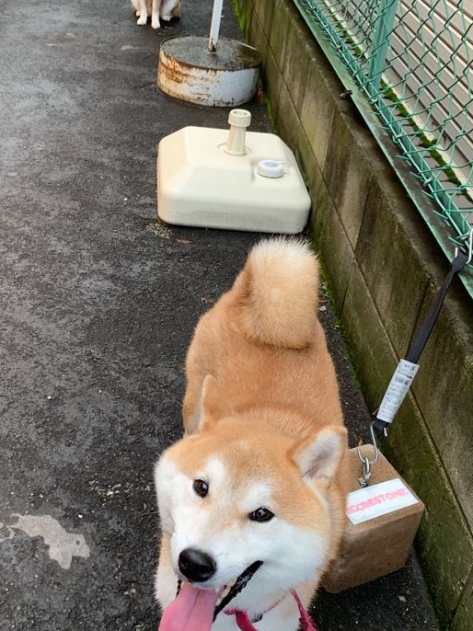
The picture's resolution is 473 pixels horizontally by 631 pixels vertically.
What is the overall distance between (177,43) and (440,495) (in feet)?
14.9

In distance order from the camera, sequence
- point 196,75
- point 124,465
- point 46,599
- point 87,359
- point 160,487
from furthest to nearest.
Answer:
point 196,75, point 87,359, point 124,465, point 46,599, point 160,487

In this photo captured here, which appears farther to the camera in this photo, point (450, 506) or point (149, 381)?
point (149, 381)

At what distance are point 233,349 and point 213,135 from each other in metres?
2.33

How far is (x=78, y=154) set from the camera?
182 inches

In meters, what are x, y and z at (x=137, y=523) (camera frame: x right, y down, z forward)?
(-0.35, 0.74, 2.37)

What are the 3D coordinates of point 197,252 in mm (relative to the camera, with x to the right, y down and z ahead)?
(-231, -366, 3893)

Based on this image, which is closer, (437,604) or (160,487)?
(160,487)

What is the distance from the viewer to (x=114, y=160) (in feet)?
15.2

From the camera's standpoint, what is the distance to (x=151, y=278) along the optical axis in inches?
143

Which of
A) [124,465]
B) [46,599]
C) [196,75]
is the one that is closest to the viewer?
[46,599]

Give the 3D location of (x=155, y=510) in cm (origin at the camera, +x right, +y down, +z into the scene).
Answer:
(-30, 71, 243)

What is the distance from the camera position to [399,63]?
3807mm

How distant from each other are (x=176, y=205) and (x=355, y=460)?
2119 mm

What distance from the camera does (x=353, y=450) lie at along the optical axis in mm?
2372

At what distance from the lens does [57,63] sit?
19.3ft

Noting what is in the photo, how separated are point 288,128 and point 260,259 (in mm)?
2740

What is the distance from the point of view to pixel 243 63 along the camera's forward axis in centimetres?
530

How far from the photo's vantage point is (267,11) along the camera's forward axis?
5.79m

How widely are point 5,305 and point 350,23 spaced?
2.85m

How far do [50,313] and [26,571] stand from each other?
56.1 inches

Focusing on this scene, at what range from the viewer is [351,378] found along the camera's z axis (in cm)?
314

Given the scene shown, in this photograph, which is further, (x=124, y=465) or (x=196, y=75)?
(x=196, y=75)
